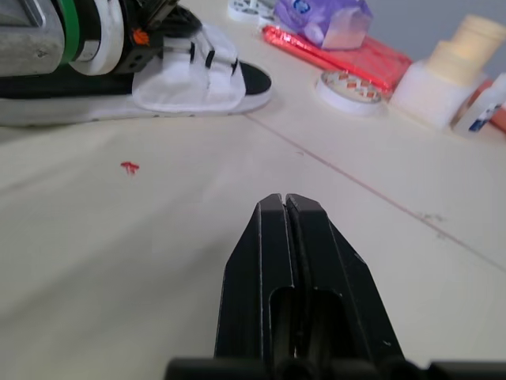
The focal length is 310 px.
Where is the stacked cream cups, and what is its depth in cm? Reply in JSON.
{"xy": [451, 67], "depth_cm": 40.4}
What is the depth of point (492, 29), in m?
0.379
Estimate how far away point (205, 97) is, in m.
0.276
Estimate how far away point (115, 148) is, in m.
0.239
